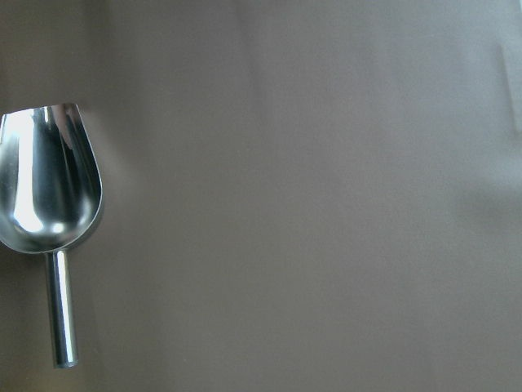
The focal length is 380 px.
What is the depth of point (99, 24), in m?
0.385
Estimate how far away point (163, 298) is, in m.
0.370
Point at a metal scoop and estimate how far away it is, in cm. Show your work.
Position in the image: (48, 188)
Endpoints: (51, 106), (51, 327)
Apparent size = 327 - 106 = 221 px
Actual size ~ 20.5 cm
Depth = focal length * actual size / apparent size = 380 * 20.5 / 221 = 35.2 cm
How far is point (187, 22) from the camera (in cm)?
39.2
